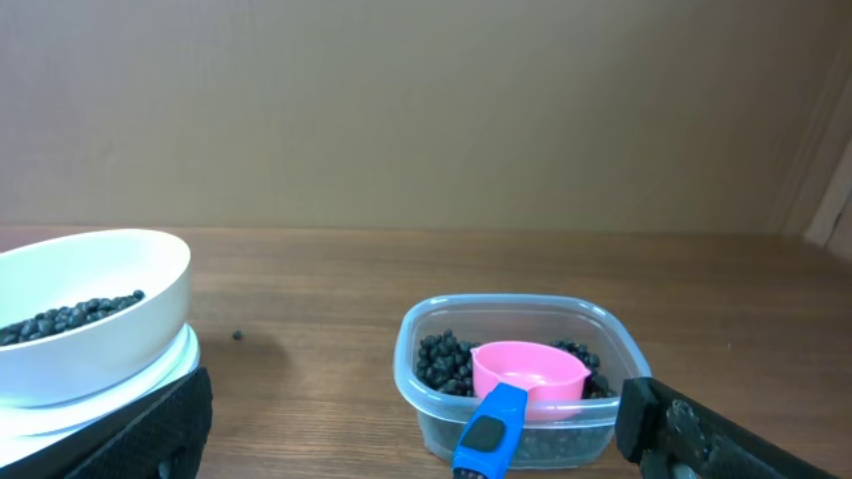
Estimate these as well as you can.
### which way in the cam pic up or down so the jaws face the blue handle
down

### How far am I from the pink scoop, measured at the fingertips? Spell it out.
twenty-three centimetres

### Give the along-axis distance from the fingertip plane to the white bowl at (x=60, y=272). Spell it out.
twenty-five centimetres

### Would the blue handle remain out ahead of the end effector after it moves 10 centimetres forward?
no

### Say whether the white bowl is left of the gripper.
yes

